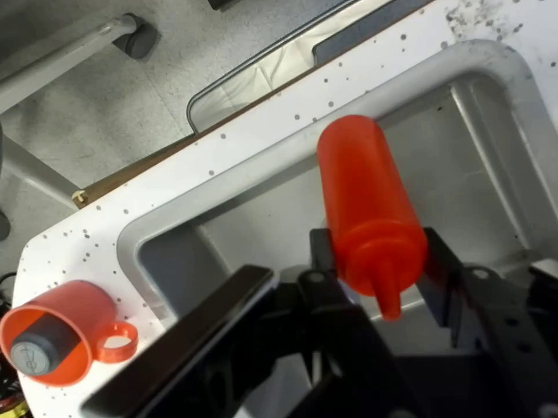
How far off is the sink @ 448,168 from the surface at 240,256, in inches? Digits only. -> 6.7
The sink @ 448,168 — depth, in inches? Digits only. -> 11.1
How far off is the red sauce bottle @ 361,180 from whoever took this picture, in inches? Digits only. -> 6.5
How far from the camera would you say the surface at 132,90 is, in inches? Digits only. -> 33.1
